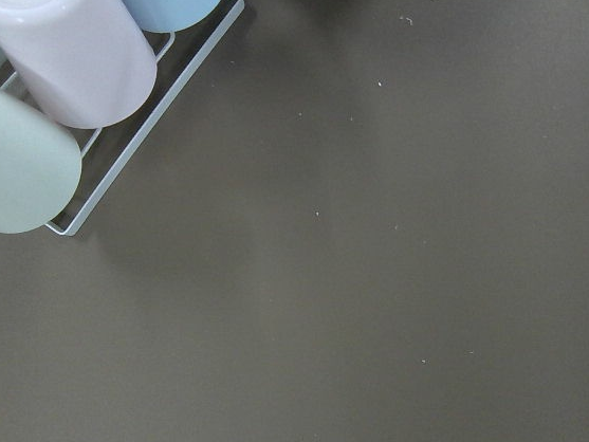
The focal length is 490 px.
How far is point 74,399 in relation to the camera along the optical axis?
364 mm

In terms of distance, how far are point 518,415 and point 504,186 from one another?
169 millimetres

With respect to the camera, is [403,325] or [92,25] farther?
[403,325]

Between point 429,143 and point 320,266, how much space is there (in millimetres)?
126

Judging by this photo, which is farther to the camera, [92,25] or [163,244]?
[163,244]

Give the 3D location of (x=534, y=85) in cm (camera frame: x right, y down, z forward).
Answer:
(18.4, -10.4, 37.9)

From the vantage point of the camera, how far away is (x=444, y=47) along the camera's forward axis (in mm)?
383

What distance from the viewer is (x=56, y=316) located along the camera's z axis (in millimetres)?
370

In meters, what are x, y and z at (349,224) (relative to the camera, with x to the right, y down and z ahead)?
(0.042, 0.003, 0.372)

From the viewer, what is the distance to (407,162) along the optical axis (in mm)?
375

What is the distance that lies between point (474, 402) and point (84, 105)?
329 mm

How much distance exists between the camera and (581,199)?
0.370 m

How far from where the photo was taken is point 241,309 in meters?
0.368

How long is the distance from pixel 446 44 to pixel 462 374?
0.251m

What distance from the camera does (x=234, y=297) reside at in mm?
369

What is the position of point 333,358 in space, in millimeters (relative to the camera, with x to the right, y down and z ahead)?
(29, 103, 363)

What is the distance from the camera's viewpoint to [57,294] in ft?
1.219

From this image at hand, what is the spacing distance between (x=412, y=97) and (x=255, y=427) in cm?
27.5

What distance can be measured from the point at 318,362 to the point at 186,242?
134 mm

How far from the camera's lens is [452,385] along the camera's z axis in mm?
360
